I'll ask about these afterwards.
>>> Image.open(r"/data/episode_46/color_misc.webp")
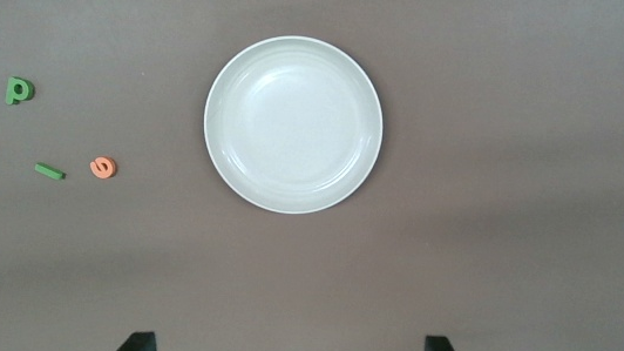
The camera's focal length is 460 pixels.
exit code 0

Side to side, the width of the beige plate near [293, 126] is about 19.8 centimetres.
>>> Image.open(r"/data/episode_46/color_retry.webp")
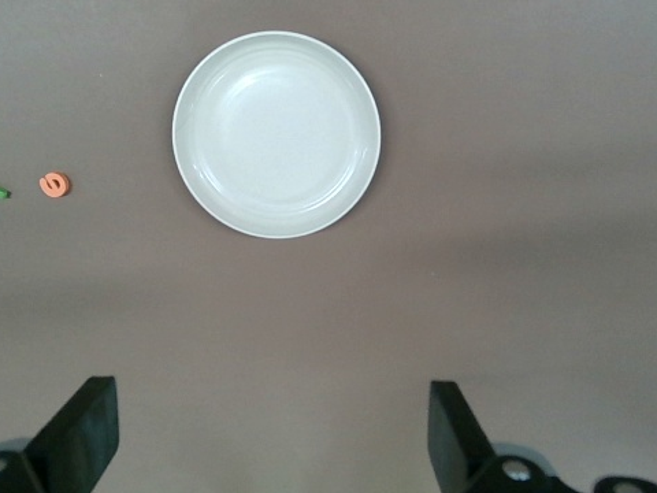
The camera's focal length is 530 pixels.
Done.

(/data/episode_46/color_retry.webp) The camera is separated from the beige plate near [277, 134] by 52.0 centimetres.
